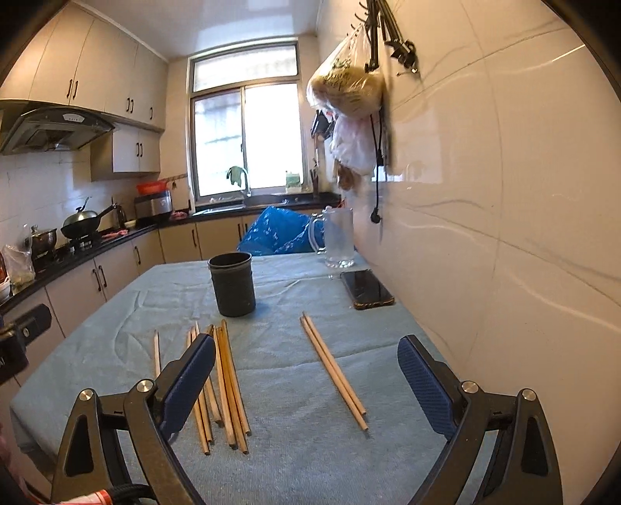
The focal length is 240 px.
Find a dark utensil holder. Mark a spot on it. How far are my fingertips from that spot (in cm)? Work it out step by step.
Where the fingertips would meet: at (308, 334), depth ≈ 12.9 cm
Dark utensil holder: at (231, 272), depth ≈ 39.2 cm
Ahead = object depth − fingertip depth = 39.2 − 12.9 = 26.3 cm
Right of the fingertips ≈ -12.7 cm
Down from the fingertips ≈ -3.0 cm
Total distance = √(ahead² + right² + down²) = √(26.3² + (-12.7)² + (-3.0)²) = 29.4 cm
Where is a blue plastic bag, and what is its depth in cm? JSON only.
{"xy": [281, 230], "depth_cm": 102.3}
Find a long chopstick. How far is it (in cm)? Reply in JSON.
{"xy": [225, 330], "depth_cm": 37.2}
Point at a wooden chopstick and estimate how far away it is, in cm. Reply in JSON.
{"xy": [311, 325], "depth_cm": 38.0}
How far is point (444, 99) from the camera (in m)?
0.32
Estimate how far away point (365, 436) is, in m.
0.19
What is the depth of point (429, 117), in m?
0.40
